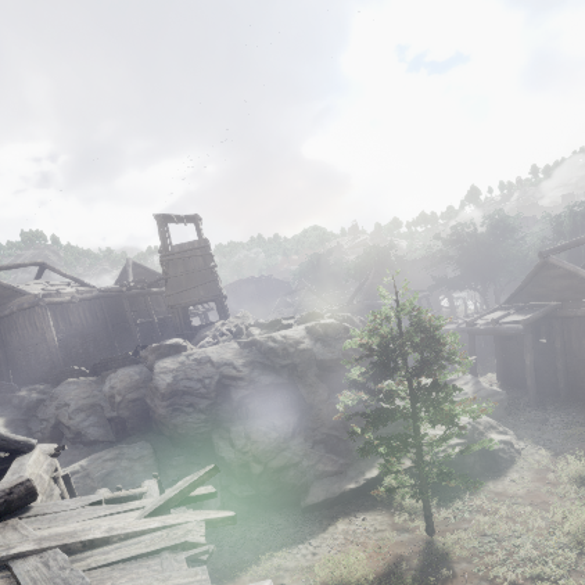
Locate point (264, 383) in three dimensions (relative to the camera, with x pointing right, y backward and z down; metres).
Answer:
(-1.27, -19.62, 4.18)

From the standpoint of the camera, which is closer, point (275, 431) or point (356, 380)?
point (356, 380)

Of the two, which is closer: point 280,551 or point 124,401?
point 280,551

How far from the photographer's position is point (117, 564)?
4612mm

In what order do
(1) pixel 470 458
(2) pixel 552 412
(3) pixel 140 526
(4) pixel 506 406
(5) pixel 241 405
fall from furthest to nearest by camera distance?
(4) pixel 506 406 > (2) pixel 552 412 > (5) pixel 241 405 > (1) pixel 470 458 > (3) pixel 140 526

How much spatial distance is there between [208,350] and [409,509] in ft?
38.3

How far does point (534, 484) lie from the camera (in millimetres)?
14945

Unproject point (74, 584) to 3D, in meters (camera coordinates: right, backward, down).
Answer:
(-2.16, -4.07, 2.89)

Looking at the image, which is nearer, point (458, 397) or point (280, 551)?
point (280, 551)

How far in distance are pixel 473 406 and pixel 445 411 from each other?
1.10m

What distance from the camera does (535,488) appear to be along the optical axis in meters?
14.6

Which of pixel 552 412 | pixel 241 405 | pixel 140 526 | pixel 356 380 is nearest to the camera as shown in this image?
pixel 140 526

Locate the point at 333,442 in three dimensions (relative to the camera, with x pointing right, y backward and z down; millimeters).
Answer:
(1779, -18493, 6590)

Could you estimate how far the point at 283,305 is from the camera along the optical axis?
5707cm

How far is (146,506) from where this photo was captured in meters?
6.16

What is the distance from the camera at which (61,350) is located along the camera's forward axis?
29797 millimetres

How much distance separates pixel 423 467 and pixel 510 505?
4.69 metres

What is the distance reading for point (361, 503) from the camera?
15742mm

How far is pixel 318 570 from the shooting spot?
1179 centimetres

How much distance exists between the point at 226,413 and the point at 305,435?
3830mm

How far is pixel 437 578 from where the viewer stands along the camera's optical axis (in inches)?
433

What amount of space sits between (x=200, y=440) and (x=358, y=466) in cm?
723

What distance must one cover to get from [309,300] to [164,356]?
50423 millimetres
